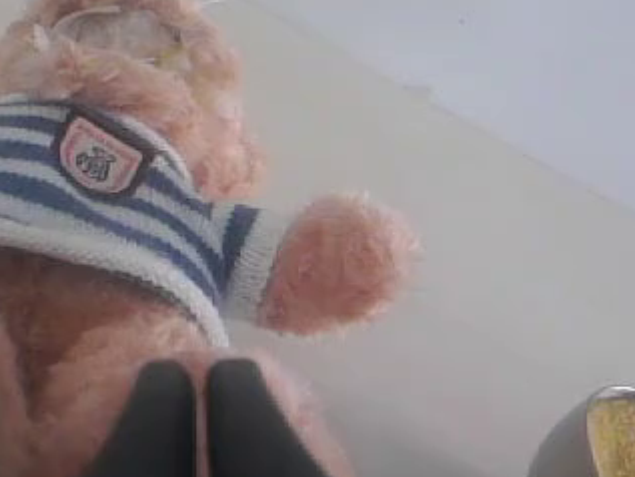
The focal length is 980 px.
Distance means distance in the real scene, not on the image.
* **Euclidean distance the point at column 191, row 287 to the point at column 577, row 301:** 16.1 inches
* **Euclidean distance the point at column 415, row 289 to the point at column 555, row 233:** 7.6 inches
* **Euclidean distance the point at column 309, row 101 to the point at column 507, row 201:** 6.4 inches
* **the point at column 507, row 201 distance from lens:** 27.1 inches
